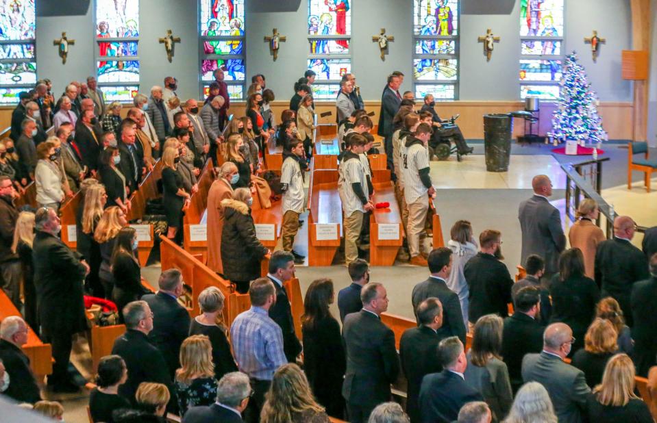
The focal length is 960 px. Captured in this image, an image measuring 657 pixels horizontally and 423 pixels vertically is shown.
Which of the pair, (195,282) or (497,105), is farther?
(497,105)

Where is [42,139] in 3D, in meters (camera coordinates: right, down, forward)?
(-3.75, -0.95, 12.62)

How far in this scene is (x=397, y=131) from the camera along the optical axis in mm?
12227

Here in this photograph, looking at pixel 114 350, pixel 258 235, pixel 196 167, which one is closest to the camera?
pixel 114 350

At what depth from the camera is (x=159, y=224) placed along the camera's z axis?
11008 millimetres

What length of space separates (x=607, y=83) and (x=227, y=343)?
51.2 ft

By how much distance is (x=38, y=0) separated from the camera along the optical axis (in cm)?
1973

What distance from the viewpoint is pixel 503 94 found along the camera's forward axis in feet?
65.3

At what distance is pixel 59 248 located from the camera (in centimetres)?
728

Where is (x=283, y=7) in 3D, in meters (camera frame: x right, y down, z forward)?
(-0.92, -4.20, 19.84)

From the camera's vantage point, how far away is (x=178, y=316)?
6352 mm

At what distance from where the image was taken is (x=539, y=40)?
65.9 feet

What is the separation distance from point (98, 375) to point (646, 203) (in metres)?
10.9

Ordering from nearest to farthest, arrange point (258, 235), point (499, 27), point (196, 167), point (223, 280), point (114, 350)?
point (114, 350)
point (223, 280)
point (258, 235)
point (196, 167)
point (499, 27)

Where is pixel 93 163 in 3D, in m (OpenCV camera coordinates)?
(-2.90, -0.60, 11.89)

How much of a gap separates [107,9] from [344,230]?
11.3 m

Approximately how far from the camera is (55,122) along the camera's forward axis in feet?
42.5

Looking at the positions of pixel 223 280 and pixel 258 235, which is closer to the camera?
pixel 223 280

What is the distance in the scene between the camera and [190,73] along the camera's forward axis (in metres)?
20.1

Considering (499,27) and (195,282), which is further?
(499,27)

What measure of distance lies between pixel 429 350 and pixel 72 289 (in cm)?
318

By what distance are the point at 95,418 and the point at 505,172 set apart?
11977 millimetres

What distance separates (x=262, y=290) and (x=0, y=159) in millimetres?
6051
